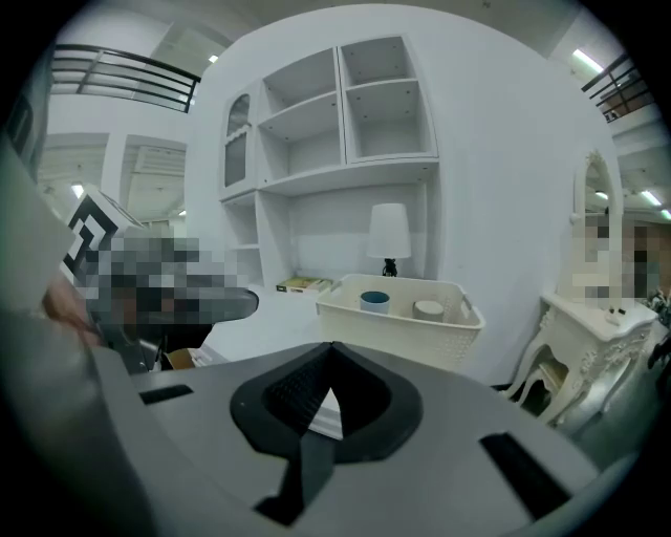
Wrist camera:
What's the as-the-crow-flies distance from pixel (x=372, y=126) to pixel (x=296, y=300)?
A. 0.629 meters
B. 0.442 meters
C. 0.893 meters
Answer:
C
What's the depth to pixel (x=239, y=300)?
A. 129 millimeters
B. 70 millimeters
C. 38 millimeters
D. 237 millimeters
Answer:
A
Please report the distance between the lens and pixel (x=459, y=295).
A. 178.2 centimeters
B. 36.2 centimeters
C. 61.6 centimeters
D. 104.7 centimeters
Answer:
B
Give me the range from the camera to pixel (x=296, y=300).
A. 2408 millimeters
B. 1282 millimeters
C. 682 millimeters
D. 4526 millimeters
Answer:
C
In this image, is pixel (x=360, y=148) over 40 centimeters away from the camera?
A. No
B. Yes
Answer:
B
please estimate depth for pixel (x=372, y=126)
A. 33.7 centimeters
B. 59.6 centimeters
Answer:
B
